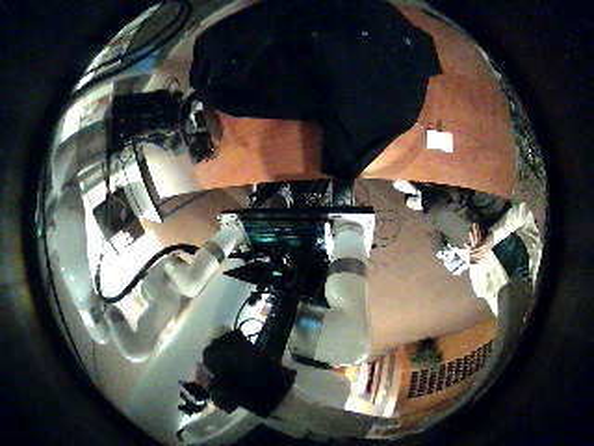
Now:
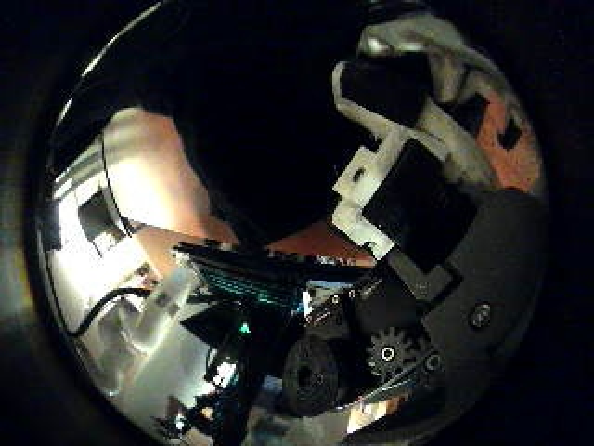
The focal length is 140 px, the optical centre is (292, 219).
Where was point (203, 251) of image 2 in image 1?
[248, 210]
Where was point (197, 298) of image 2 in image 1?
[237, 254]
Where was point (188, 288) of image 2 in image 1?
[232, 244]
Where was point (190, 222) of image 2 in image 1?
[259, 173]
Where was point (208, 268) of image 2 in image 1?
[253, 222]
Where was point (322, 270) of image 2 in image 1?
[336, 208]
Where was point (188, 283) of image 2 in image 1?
[234, 237]
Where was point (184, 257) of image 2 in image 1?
[232, 217]
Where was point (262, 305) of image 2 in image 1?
[294, 247]
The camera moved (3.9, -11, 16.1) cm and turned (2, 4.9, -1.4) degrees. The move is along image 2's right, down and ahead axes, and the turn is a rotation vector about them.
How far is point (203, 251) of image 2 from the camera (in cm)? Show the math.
Match in image 1: (248, 210)
Lens distortion: too large to triangulate
Depth by eye: about 34.6 cm
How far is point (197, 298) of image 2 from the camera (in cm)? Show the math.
Match in image 1: (237, 254)
Lens distortion: too large to triangulate
Depth by eye: about 39.0 cm
